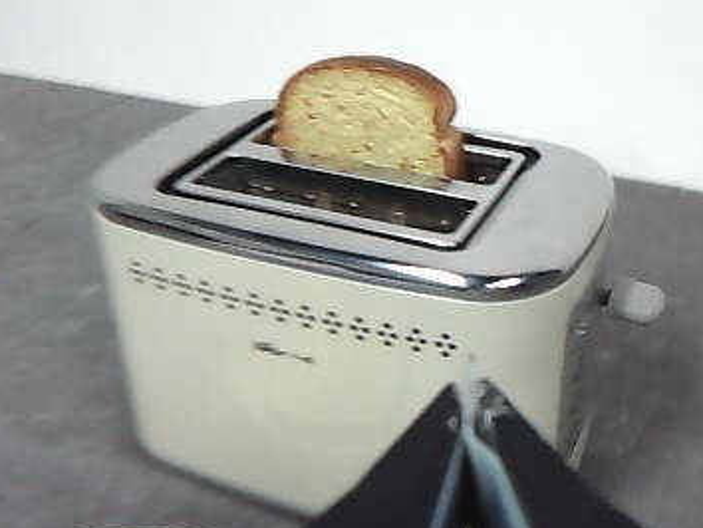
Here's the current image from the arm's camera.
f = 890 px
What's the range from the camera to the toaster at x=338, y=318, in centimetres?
39.3
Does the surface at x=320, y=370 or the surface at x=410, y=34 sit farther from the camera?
surface at x=410, y=34
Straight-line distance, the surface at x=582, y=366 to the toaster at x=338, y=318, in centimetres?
13.0
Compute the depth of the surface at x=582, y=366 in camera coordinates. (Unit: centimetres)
43.6
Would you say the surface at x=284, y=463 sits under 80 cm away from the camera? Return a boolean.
True
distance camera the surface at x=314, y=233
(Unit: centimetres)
39.7
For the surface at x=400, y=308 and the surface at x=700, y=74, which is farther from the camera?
surface at x=700, y=74
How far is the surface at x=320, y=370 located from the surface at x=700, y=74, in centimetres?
49.8
